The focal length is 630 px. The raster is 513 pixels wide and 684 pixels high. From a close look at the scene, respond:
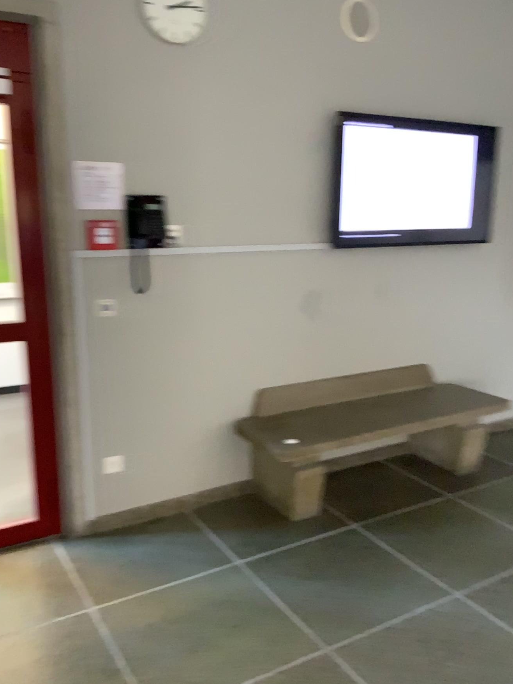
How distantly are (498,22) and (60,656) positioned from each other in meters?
4.26

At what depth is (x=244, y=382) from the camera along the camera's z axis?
3.54m

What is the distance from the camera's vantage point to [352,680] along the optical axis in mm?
2181

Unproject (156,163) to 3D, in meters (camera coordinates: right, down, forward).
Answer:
(-0.49, -0.87, 3.05)

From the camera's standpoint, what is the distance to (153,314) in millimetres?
3177

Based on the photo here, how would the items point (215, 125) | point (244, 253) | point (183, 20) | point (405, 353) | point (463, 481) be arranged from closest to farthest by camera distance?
1. point (183, 20)
2. point (215, 125)
3. point (244, 253)
4. point (463, 481)
5. point (405, 353)

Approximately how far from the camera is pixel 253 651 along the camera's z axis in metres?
2.31

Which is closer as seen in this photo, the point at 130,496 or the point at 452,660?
the point at 452,660

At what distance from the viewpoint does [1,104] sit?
267 cm

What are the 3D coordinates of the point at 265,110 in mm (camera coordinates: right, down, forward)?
(44, -1210, 3274)

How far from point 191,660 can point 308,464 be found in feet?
3.97

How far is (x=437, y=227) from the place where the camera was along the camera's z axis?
390cm

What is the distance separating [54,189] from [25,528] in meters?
1.66

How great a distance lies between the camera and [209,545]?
3030mm

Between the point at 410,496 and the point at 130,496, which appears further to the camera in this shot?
the point at 410,496

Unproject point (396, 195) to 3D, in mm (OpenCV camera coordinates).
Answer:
(834, -875, 3743)

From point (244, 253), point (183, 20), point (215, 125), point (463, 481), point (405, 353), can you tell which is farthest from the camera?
point (405, 353)

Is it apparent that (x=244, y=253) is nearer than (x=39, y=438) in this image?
No

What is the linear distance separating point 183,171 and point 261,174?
0.46 meters

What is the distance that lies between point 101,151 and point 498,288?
9.13 ft

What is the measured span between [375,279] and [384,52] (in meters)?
1.31

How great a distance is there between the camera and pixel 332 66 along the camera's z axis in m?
3.42

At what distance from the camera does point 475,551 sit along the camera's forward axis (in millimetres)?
2996
